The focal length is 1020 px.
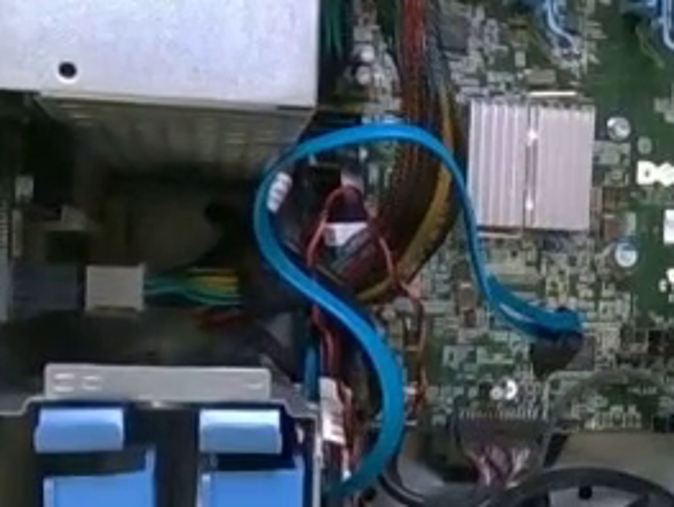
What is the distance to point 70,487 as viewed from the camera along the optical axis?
0.198 meters

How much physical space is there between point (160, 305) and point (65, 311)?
0.051 metres

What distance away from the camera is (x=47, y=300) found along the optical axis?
8.48 inches

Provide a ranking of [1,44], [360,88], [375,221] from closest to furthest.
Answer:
[1,44]
[375,221]
[360,88]

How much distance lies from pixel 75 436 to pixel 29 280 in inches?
1.49

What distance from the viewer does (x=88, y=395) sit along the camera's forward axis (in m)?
0.199

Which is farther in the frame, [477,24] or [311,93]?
[477,24]

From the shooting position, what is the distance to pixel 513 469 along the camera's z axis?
1.134 feet

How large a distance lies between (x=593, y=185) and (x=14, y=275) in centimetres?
21.4

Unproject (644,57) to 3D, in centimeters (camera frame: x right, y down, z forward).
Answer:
(10.7, -6.8, 36.0)

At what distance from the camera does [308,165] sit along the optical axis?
1.044 feet

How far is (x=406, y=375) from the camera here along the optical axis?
345mm

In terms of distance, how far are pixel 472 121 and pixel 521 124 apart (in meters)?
0.017

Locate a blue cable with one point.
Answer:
[339, 305]

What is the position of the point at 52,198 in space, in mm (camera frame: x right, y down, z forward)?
(-62, -12, 228)

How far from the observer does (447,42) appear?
347 millimetres

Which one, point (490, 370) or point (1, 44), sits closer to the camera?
point (1, 44)

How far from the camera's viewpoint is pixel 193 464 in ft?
0.691
